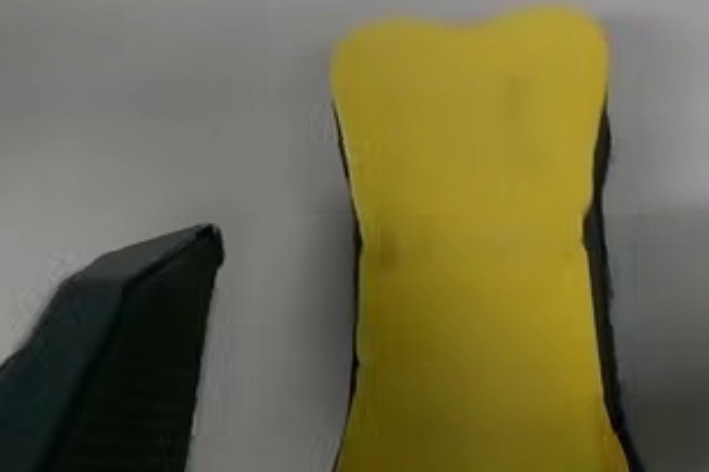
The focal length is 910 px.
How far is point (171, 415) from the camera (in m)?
0.084
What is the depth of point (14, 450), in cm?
6.2
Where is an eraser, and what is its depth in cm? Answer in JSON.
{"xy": [475, 293], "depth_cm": 10.2}
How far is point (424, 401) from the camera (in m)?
0.097
